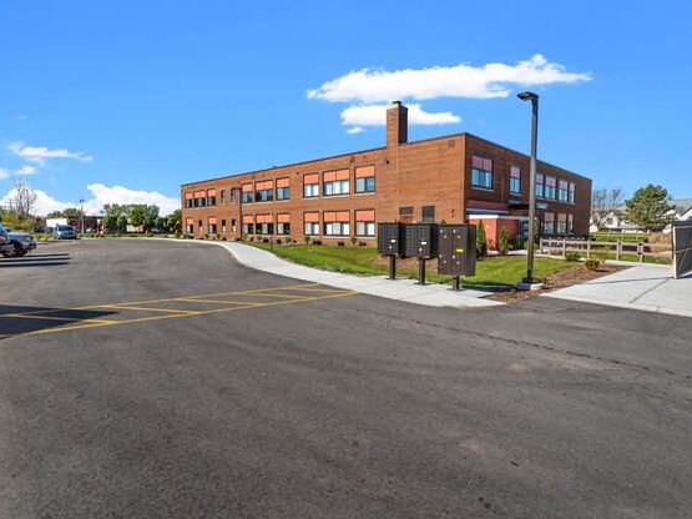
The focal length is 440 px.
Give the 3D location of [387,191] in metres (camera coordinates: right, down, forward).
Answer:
(3.54, -5.81, 37.12)

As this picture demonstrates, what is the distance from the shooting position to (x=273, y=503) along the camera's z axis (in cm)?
293

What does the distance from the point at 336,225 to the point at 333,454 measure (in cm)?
3938

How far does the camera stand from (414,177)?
34.8 meters

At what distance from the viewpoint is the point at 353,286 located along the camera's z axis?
13.6 m

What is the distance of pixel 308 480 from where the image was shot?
321 centimetres

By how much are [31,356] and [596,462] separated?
23.2 feet

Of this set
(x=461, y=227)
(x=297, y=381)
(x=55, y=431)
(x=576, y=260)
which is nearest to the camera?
(x=55, y=431)

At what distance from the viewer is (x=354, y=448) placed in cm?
370

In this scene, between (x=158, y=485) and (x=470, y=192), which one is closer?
(x=158, y=485)

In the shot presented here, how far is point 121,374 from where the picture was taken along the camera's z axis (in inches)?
217

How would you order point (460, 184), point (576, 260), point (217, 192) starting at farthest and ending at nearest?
point (217, 192) > point (460, 184) > point (576, 260)

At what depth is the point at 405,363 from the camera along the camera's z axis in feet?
19.8

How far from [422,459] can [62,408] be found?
362cm

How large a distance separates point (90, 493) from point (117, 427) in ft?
3.49

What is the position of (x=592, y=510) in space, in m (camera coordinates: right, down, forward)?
(1.66, 1.69, 2.89)

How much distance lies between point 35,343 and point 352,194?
3488 cm

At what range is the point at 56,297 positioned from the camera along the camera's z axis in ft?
37.7

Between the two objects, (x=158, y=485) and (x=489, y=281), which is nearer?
(x=158, y=485)

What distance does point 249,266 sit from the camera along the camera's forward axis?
19.7m

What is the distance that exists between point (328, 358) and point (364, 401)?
1.56 metres

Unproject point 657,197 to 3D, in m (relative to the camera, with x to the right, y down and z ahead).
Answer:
(48.32, -9.57, 66.51)

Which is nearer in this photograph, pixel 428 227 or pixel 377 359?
pixel 377 359
